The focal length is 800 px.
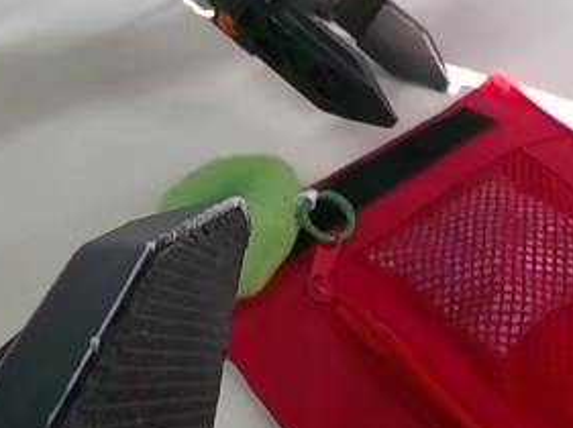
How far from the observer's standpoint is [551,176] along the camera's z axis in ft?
1.020

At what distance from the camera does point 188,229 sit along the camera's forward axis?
0.087m

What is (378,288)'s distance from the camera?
0.960 ft

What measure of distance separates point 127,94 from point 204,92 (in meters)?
0.040

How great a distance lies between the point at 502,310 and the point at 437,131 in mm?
100

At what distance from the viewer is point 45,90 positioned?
42.2 centimetres

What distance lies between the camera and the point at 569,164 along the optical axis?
1.025 ft

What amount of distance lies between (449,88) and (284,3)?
9.1 cm

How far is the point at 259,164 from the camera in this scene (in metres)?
0.332

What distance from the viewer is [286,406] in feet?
0.889

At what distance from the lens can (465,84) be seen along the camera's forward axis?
36.9 centimetres

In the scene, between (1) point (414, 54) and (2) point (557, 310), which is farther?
(1) point (414, 54)

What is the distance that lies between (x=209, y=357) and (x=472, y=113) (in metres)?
0.280

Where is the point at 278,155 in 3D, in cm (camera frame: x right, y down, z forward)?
(-0.3, -2.6, 36.0)

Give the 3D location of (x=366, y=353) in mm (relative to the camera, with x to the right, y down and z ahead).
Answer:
(28, 48, 276)

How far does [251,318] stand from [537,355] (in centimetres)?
10.5

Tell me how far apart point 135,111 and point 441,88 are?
14.9 cm

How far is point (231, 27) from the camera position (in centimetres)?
34.9

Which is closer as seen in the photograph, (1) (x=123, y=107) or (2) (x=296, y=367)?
(2) (x=296, y=367)

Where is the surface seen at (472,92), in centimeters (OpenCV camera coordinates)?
(8.6, -5.6, 35.7)
